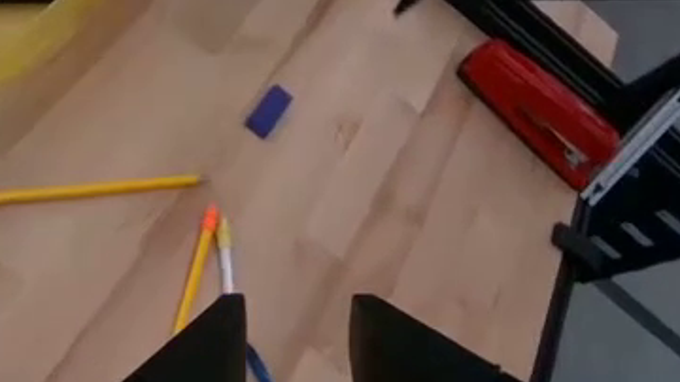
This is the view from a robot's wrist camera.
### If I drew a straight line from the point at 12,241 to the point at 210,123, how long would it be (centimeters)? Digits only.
17.9

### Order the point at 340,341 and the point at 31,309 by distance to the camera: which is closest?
point at 31,309

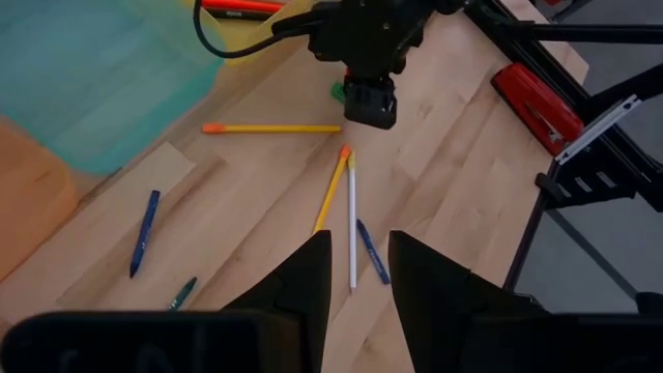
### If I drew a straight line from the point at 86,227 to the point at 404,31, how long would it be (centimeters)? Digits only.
33.9

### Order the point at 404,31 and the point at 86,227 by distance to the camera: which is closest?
point at 404,31

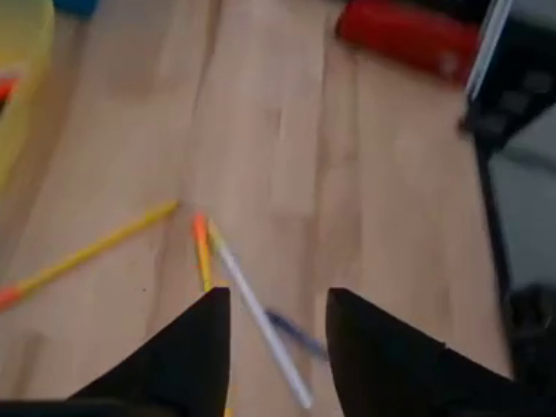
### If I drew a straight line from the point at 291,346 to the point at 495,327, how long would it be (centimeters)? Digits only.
21.4

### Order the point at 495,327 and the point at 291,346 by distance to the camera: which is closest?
point at 291,346

